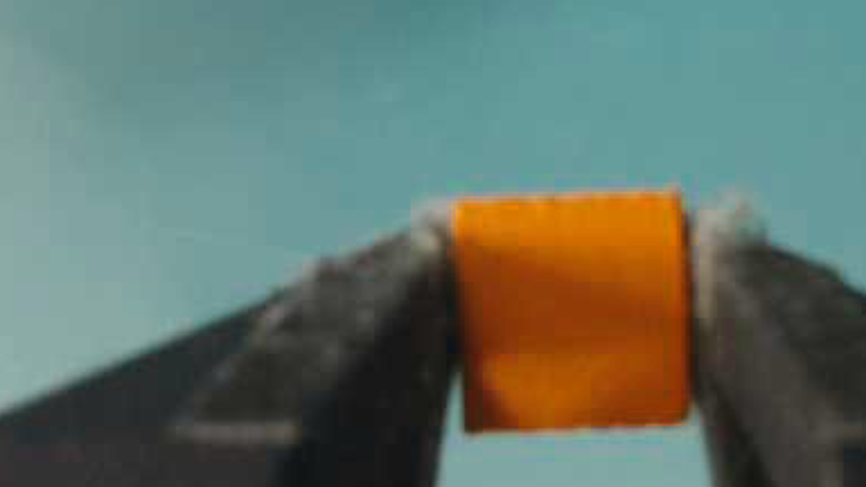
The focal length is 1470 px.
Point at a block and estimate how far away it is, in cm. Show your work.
Location: (571, 312)
Edges: (567, 194), (578, 428)
Span in the image = √((578 − 567)² + (428 − 194)²) = 234 px
Physical span ≈ 2.3 cm
Distance = focal length × physical span / span in the image = 1470 × 2.3 / 234 = 14.4 cm
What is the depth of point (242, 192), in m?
0.30
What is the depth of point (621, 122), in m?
0.31
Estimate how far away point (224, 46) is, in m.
0.30
